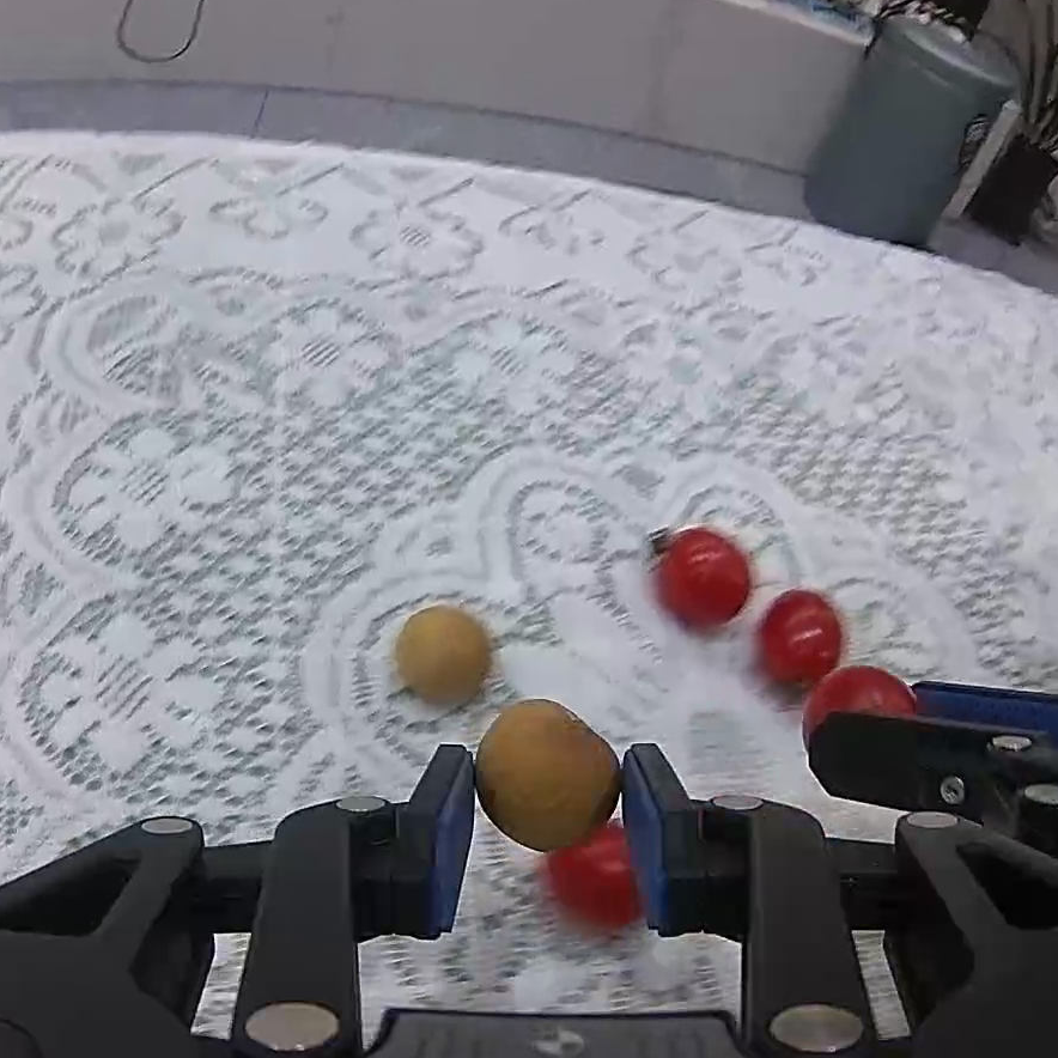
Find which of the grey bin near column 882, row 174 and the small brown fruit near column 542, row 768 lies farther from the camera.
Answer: the grey bin
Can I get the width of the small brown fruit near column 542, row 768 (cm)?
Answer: 2.5 cm
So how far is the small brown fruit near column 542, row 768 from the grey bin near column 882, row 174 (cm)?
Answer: 153.4 cm
